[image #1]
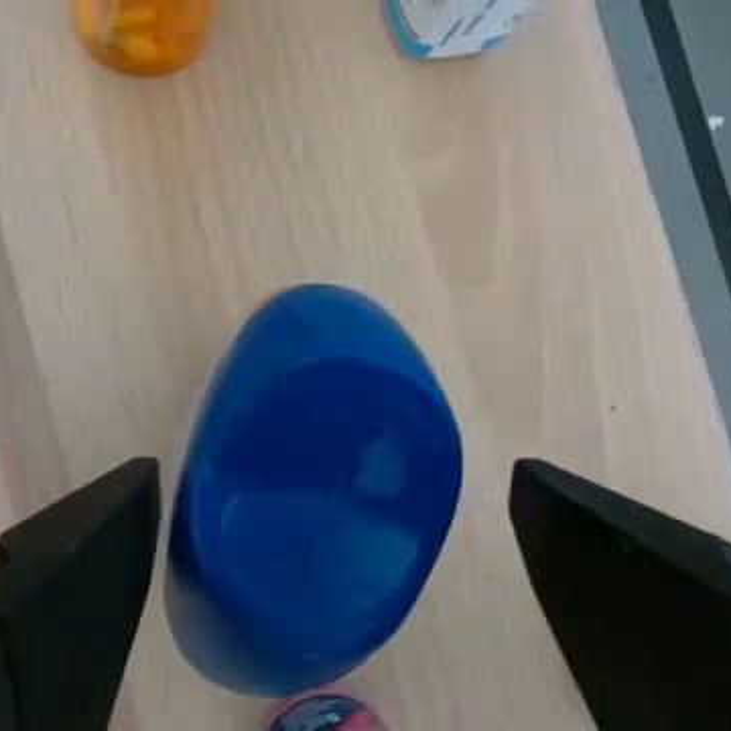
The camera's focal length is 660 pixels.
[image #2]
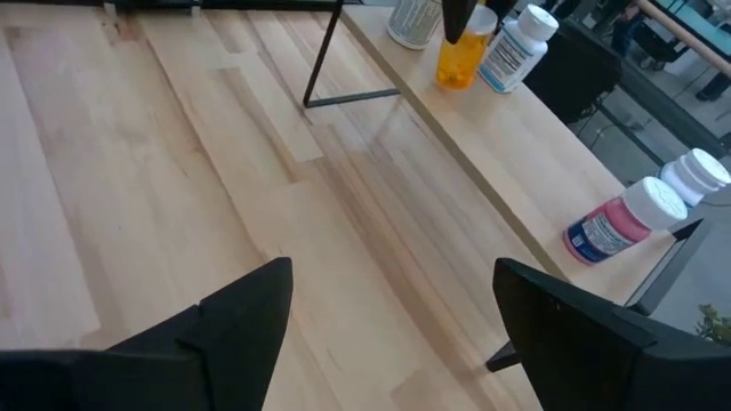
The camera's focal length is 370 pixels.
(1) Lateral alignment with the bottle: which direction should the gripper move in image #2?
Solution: right
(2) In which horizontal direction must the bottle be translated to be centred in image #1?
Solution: right
